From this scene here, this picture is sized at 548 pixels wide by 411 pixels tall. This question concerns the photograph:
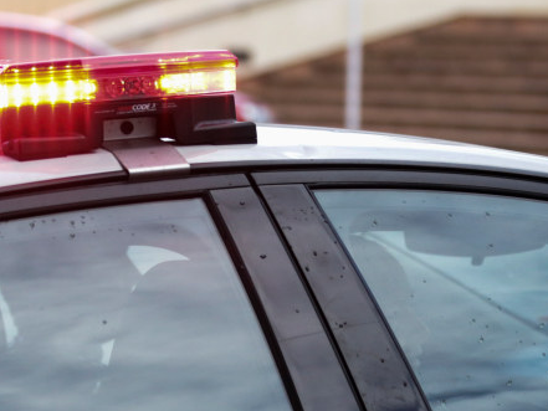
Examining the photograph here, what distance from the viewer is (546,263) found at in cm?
233

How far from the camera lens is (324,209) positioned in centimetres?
203

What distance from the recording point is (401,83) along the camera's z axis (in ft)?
61.5

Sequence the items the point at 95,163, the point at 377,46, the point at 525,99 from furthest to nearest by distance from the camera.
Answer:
1. the point at 377,46
2. the point at 525,99
3. the point at 95,163

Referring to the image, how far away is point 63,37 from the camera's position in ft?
43.6

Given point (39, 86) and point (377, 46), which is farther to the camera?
point (377, 46)

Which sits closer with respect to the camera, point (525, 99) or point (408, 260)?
point (408, 260)

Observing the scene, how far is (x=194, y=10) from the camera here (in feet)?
75.9

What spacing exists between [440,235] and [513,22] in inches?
729

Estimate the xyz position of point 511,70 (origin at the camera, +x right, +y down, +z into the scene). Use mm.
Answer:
(2865, -1653, 18441)

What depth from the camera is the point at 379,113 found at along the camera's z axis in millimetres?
18055

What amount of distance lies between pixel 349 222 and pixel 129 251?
32 centimetres

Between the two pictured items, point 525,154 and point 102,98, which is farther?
point 525,154

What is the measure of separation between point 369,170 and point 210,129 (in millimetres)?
240

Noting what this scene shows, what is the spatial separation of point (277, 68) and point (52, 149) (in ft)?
60.3

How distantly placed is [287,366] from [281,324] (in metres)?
0.05

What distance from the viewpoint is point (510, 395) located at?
2192 millimetres

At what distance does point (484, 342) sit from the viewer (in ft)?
7.22

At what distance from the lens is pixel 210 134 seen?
79.8 inches

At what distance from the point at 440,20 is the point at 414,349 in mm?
19329

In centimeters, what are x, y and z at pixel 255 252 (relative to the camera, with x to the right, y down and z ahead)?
(-2, 6, 195)

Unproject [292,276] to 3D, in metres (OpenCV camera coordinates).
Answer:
(0.02, 0.09, 1.95)

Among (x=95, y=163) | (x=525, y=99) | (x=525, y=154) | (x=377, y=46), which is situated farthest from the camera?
(x=377, y=46)
